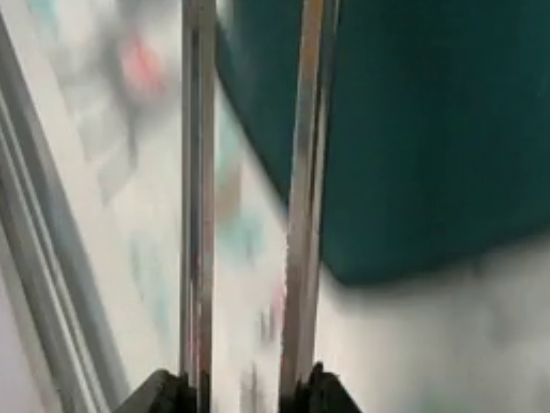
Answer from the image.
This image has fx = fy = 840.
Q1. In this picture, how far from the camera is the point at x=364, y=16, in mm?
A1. approx. 269 millimeters

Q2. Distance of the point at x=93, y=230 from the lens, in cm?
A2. approx. 36.1 centimeters

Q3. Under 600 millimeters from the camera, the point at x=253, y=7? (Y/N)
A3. Y

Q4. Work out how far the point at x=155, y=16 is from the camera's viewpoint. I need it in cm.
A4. approx. 33.8 centimeters

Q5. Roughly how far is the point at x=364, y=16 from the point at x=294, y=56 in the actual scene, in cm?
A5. approx. 2.7 centimeters

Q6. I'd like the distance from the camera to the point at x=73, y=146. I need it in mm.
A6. approx. 367 millimeters

